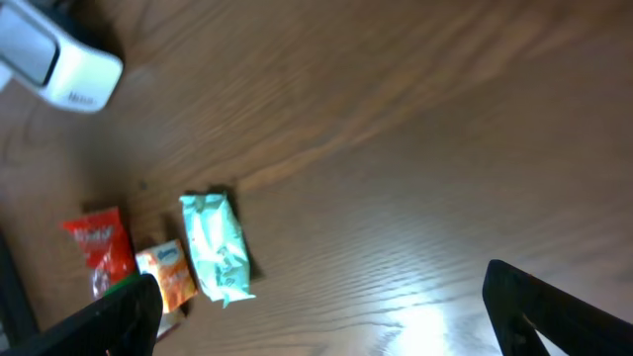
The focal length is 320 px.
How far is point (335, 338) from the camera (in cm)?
33.7
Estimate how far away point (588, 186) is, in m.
0.234
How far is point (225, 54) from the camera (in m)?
0.347
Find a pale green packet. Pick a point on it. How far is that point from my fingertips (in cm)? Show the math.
Where the fingertips would meet: at (312, 294), depth ~ 9.5 cm
Pale green packet: at (212, 225), depth ~ 34.9 cm
Forward = object depth - fingertip depth = 34.9 - 9.5 = 25.4 cm
Right of the fingertips ~ -11.0 cm
Down from the fingertips ~ 1.9 cm
Straight-line distance = sqrt(forward**2 + right**2 + down**2) = sqrt(25.4**2 + (-11.0)**2 + 1.9**2) = 27.7 cm
